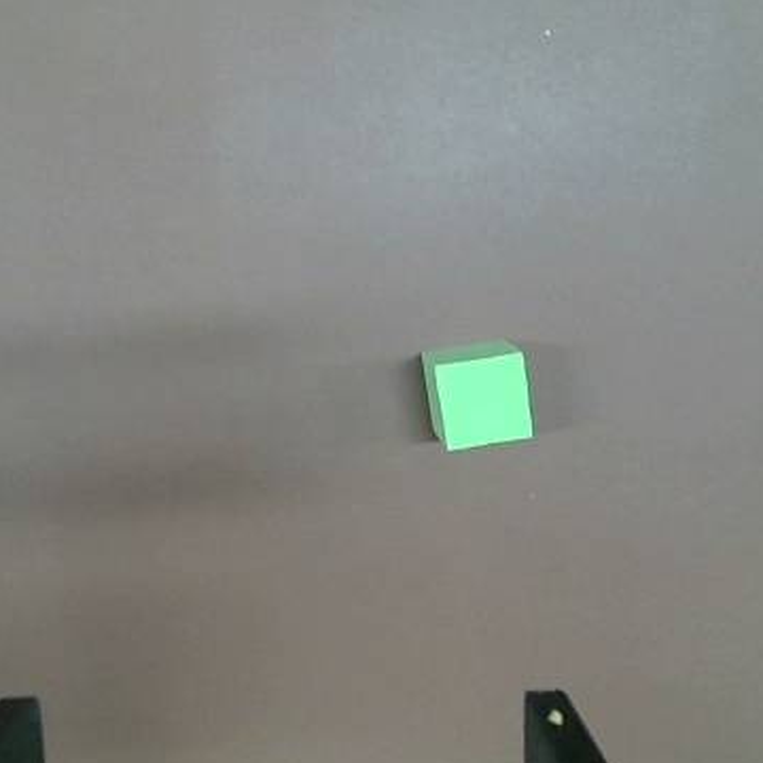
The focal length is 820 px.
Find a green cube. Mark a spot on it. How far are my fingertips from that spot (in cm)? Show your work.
Where the fingertips would meet: pixel (286, 704), depth ≈ 16.4 cm
Green cube: pixel (477, 382), depth ≈ 54.2 cm
Ahead = object depth − fingertip depth = 54.2 − 16.4 = 37.8 cm
Right of the fingertips ≈ 10.2 cm
Down from the fingertips ≈ -7.5 cm
Straight-line distance = √(ahead² + right² + down²) = √(37.8² + 10.2² + (-7.5)²) = 39.9 cm
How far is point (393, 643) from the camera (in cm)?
64.9
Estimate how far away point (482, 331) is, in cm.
59.0
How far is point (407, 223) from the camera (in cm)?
57.2
